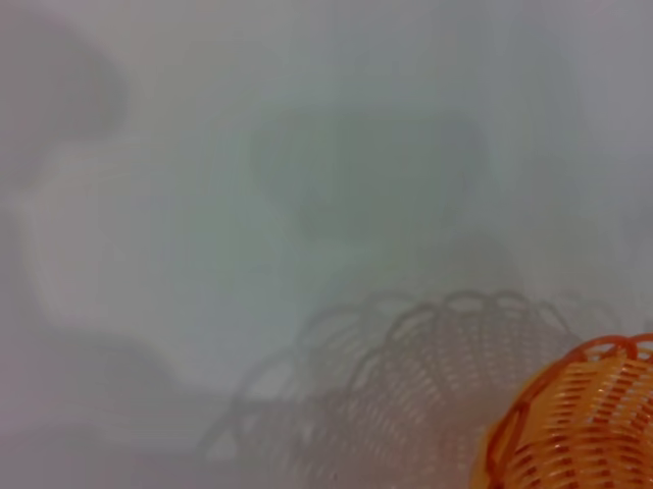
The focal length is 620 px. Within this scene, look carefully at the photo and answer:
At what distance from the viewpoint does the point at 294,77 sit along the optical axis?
0.225 m

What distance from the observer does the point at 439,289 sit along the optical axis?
0.259 m

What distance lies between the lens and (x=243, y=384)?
201 millimetres

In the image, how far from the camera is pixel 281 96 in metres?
0.221

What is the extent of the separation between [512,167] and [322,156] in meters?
0.112

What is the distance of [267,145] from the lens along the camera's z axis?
21.6 cm

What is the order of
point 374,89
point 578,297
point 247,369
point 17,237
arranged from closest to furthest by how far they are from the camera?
point 17,237, point 247,369, point 374,89, point 578,297

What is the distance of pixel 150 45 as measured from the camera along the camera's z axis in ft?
0.637

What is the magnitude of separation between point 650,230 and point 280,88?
0.847 ft

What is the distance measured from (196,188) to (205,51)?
46 millimetres

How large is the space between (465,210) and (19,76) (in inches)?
7.09

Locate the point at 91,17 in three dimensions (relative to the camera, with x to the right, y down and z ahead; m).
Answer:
(-0.067, -0.068, 0.184)

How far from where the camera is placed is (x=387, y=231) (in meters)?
0.245

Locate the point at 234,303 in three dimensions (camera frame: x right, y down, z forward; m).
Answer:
(-0.028, 0.018, 0.202)

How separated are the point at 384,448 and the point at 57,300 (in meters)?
0.130

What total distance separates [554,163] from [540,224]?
0.115ft

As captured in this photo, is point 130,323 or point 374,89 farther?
point 374,89

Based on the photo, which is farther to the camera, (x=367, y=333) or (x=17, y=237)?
(x=367, y=333)

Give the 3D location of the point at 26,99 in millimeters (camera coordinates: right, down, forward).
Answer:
(-80, -40, 171)

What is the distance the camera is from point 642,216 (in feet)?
1.191

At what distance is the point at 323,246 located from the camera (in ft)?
0.741

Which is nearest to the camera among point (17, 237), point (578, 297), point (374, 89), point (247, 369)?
point (17, 237)

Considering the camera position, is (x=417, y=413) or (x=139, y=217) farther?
(x=417, y=413)
